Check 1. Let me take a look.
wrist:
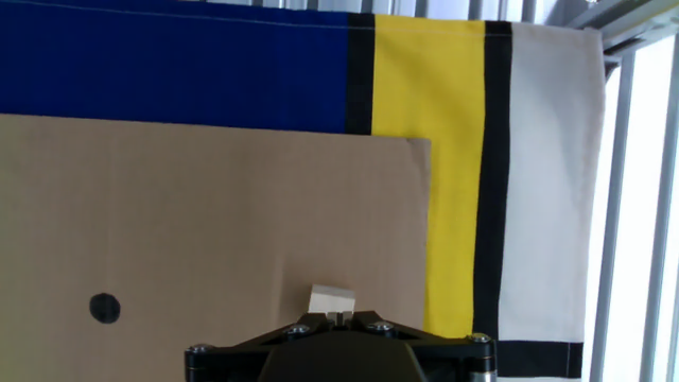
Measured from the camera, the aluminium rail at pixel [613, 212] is 363mm away.
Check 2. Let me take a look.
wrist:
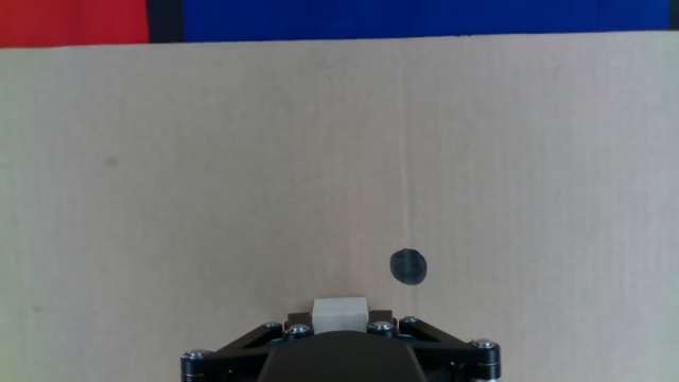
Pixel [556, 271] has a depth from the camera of 281mm.
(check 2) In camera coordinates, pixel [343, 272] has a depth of 280mm.
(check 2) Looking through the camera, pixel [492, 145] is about 277mm away.
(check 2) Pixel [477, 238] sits 279mm from the camera.
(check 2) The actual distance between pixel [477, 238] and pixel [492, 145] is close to 54mm.
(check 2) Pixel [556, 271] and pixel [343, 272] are 124mm apart.
